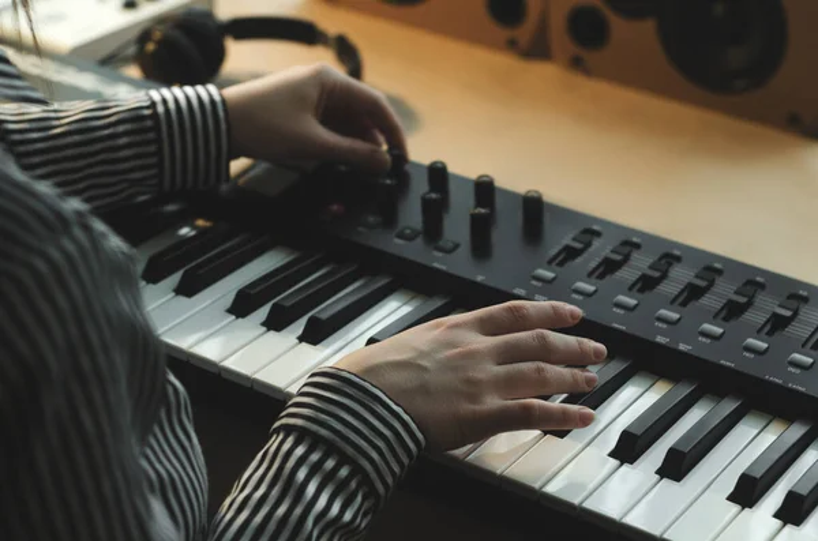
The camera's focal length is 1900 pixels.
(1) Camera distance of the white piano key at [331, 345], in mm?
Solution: approx. 1196 millimeters
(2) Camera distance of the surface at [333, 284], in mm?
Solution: approx. 1248 millimeters
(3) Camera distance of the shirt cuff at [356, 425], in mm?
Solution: approx. 1066 millimeters
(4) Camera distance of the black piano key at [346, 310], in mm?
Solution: approx. 1218 millimeters
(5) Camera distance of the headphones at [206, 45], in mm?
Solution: approx. 1517 millimeters
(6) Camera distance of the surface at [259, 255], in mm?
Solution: approx. 1292 millimeters
